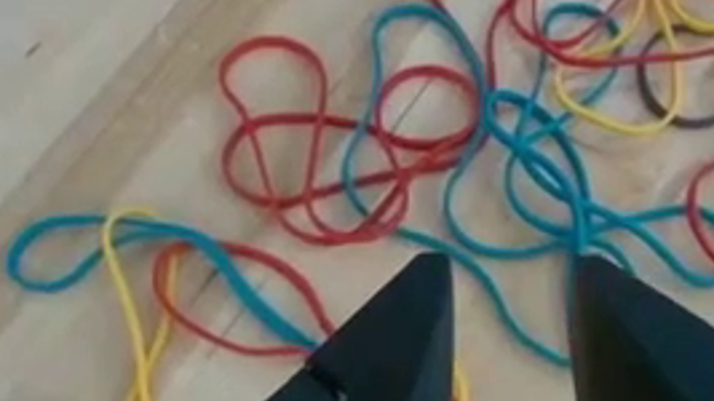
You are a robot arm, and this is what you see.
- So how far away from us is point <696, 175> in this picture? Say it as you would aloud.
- twenty-six centimetres
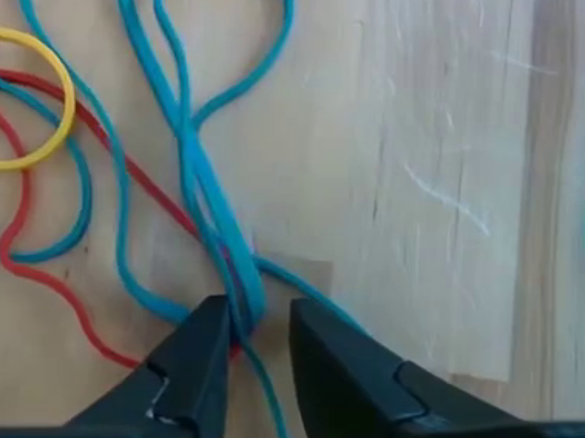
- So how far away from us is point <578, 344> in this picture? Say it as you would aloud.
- thirteen centimetres
